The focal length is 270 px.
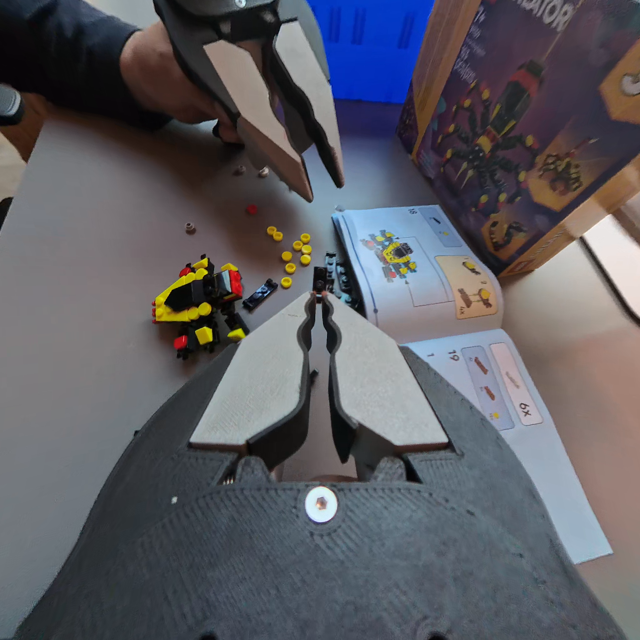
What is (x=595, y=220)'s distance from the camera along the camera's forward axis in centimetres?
17.5

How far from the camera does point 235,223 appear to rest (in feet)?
0.750

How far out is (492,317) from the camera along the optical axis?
0.194 m

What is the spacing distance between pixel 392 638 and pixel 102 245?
0.887 feet

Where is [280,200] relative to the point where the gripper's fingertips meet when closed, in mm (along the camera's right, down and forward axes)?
(-35, -94, 91)

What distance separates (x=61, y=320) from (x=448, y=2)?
0.356 m

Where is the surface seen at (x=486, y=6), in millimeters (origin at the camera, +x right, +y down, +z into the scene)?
(107, -200, 171)

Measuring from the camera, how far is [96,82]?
24.6 centimetres

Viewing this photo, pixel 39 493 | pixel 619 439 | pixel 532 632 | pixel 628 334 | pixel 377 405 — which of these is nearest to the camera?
pixel 532 632

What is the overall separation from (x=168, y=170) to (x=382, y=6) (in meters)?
0.244

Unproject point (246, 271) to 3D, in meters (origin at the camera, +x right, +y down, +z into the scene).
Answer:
(-0.057, -0.038, 0.209)

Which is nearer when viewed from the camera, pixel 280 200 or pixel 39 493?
pixel 39 493

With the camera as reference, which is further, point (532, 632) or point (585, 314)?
point (585, 314)

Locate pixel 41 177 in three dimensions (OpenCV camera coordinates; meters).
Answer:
(-0.244, -0.125, 0.235)

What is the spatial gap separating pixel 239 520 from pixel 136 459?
3.0 cm

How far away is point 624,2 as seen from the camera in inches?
4.63

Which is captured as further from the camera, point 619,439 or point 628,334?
point 628,334

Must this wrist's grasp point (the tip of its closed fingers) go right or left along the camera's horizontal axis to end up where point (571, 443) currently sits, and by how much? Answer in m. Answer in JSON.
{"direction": "right", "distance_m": 0.159}

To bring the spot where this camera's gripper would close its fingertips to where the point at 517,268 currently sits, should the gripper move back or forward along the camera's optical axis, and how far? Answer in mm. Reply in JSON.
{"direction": "forward", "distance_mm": 58}

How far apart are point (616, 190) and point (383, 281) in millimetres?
133

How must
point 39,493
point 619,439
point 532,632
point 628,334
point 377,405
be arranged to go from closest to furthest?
point 532,632, point 377,405, point 39,493, point 619,439, point 628,334

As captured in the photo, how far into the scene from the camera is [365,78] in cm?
29.6

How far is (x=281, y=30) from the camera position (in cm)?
17.1

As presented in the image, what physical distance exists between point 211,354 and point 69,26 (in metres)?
0.307

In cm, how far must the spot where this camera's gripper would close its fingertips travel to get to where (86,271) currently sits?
18.0

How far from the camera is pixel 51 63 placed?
24.1 cm

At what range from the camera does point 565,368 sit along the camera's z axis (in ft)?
0.628
